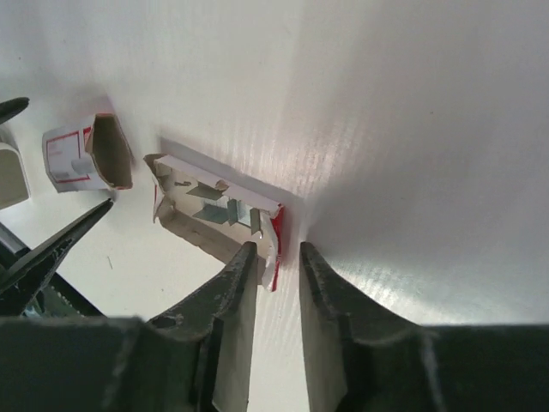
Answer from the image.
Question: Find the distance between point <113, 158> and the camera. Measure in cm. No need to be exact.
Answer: 19

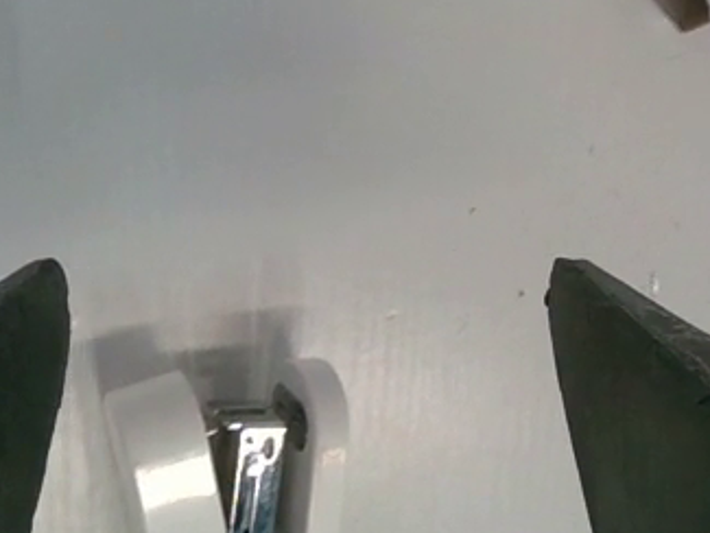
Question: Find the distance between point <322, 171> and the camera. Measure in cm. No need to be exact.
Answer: 20

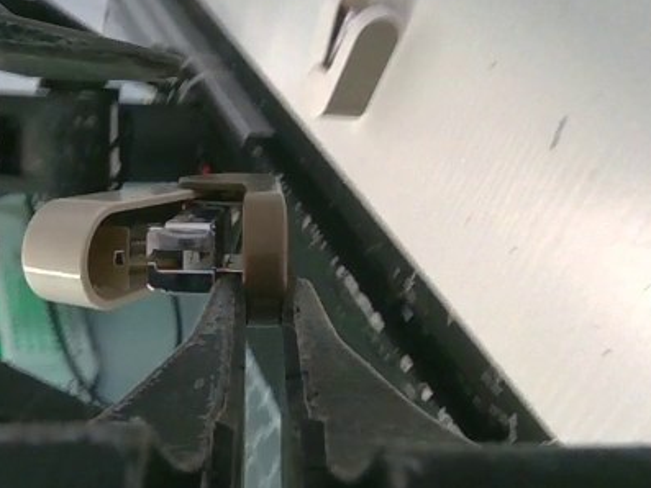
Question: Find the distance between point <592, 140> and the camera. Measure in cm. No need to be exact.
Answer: 26

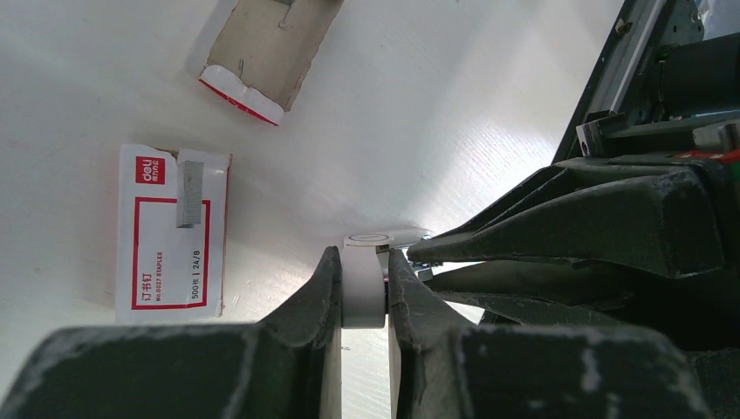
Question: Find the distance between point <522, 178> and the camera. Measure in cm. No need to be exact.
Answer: 27

